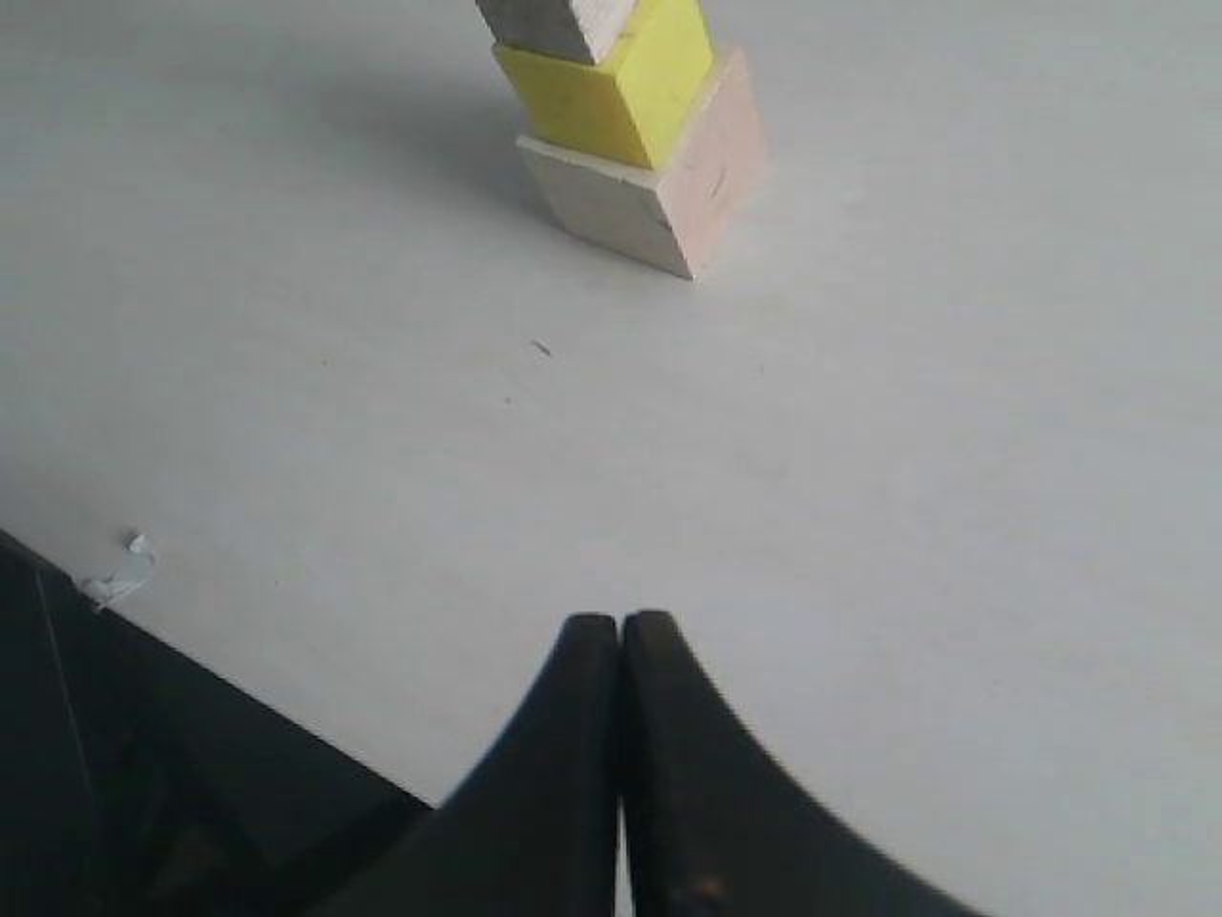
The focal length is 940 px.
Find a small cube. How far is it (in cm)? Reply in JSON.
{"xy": [663, 214], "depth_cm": 42.2}
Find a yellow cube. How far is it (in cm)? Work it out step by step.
Location: (617, 109)
Opposite edges: (531, 119), (710, 64)
Apparent size = √((710 - 531)² + (119 - 64)²) = 187 px
Physical size ≈ 8.1 cm
Distance from the camera = focal length × physical size / apparent size = 940 × 8.1 / 187 = 40.7 cm
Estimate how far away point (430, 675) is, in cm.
43.8
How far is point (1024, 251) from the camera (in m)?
0.428
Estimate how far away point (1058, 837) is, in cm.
34.1
